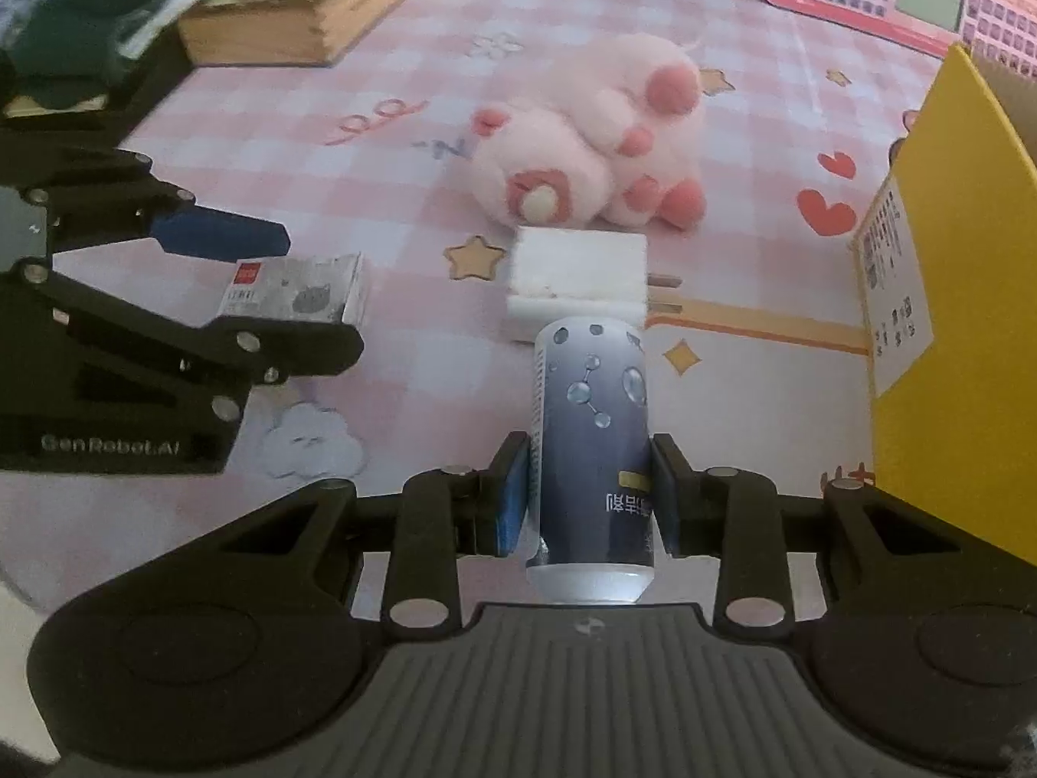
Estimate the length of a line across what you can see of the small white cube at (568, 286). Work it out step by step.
True size ≈ 5.0 cm
Edges: (508, 283), (647, 291)
Size in pixels = sqrt((647 - 508)^2 + (291 - 283)^2) = 139 px
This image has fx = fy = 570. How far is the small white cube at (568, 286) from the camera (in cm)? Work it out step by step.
Depth = focal length * true size / size in pixels = 570 * 5.0 / 139 = 20.5 cm
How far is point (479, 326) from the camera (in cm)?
22.5
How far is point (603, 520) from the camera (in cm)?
12.1
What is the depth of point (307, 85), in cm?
32.5
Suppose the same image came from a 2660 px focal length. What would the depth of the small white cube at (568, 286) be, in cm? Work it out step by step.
Depth = focal length * true size / size in pixels = 2660 * 5.0 / 139 = 95.7 cm
